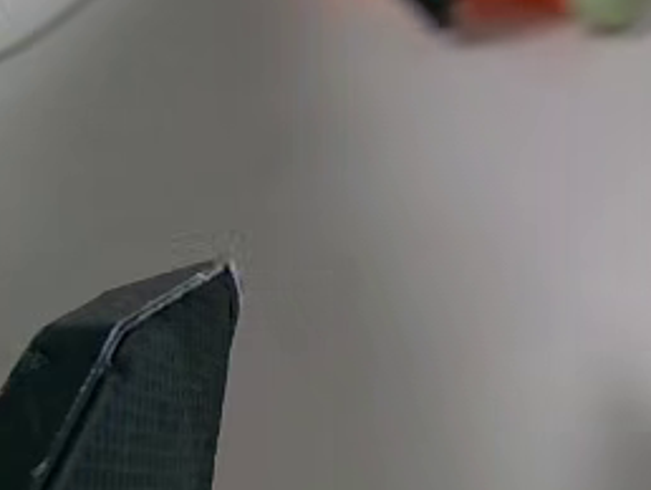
How far is the spot at pixel (563, 61) to the spot at pixel (160, 370) (metres)? Answer in JSON.
=> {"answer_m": 0.205}
What's the range from the camera to the spot at pixel (29, 44) (metres)? Answer in JSON.
=> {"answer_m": 0.310}
The spot at pixel (79, 455) is how far from the spot at pixel (109, 410) (metres)? Answer in JSON.
=> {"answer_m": 0.005}
Which object has the greater depth, the spot at pixel (79, 455) or the spot at pixel (563, 61)? Answer in JSON.
=> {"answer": "spot at pixel (563, 61)"}
